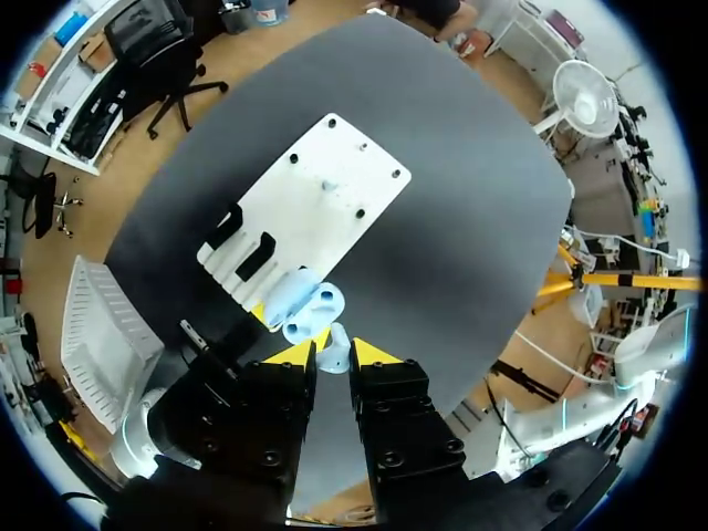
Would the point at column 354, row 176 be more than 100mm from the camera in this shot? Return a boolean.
True
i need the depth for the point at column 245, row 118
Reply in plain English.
Close to 308mm.
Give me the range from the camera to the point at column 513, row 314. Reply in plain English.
Maybe 329mm.
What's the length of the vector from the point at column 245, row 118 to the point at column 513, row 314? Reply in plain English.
570mm
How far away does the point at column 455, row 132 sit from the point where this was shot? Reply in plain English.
About 330mm from the camera.
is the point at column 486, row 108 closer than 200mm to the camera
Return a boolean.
False
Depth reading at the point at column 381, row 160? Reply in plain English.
Its depth is about 312mm.
